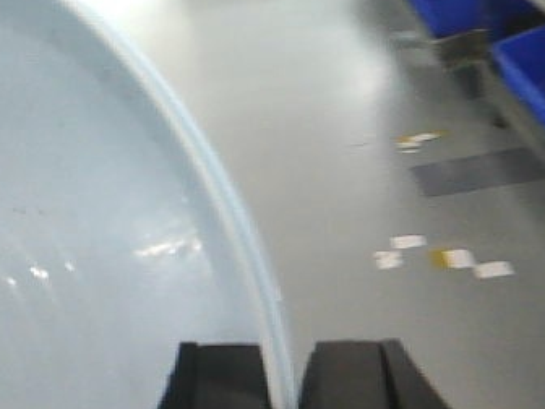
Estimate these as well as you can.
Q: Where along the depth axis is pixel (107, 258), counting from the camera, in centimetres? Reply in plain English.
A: Measured from the camera, pixel (107, 258) is 15.7 centimetres away.
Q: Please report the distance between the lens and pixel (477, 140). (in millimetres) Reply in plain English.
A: In this image, the depth of pixel (477, 140) is roughly 2211 millimetres.
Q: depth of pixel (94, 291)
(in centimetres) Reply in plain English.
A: Pixel (94, 291) is at a depth of 15.8 centimetres.
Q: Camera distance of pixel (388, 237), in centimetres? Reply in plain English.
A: The distance from the camera to pixel (388, 237) is 188.9 centimetres.
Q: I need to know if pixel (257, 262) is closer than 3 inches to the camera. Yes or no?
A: No.
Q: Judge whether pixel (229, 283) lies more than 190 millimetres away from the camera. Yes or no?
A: No.
